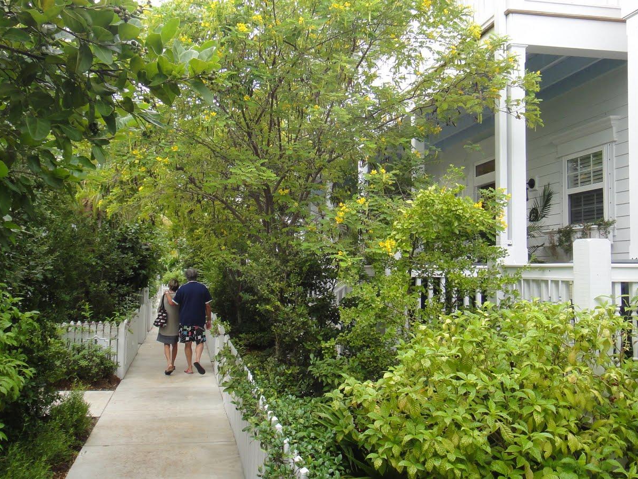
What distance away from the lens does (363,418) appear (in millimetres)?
3593

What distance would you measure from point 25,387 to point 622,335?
472 cm

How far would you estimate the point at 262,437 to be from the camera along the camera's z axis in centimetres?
403

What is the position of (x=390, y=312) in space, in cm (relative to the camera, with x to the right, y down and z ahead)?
(58, 59, 475)

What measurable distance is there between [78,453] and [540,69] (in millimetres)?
7868

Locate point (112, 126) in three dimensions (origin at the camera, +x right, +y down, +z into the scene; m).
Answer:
(-1.00, -0.55, 2.73)

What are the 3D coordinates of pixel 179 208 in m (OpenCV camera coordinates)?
(-2.06, -0.46, 8.41)

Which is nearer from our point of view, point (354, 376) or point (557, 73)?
point (354, 376)

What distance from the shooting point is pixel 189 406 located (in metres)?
7.45

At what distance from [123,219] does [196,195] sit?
269 centimetres

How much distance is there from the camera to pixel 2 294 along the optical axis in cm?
439

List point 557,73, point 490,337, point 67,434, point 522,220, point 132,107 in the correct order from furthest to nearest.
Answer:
point 557,73, point 522,220, point 67,434, point 490,337, point 132,107

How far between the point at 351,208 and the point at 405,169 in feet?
7.89

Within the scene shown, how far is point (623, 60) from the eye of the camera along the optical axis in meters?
8.38

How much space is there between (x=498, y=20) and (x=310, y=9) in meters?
2.30

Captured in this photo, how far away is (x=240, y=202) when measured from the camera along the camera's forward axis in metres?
8.31

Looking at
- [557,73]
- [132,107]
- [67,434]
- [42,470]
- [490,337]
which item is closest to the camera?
[132,107]

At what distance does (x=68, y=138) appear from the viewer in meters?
2.76

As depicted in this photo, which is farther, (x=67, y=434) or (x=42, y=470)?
(x=67, y=434)

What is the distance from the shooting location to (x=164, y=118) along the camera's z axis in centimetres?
670

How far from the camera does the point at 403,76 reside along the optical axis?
7.64m

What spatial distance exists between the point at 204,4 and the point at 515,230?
4.46m

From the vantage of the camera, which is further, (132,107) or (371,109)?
(371,109)
